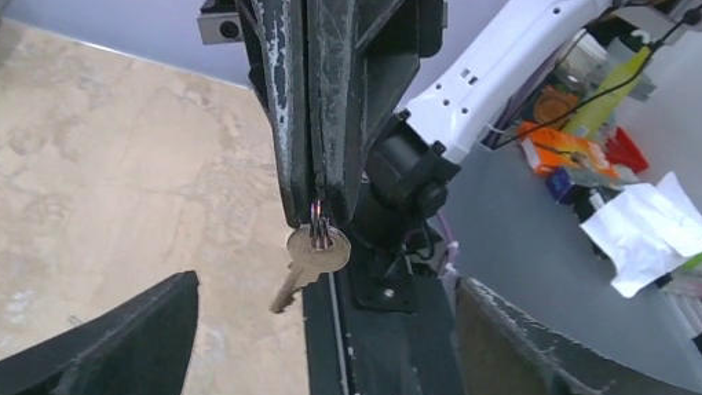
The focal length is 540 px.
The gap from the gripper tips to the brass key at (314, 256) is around 3 cm.
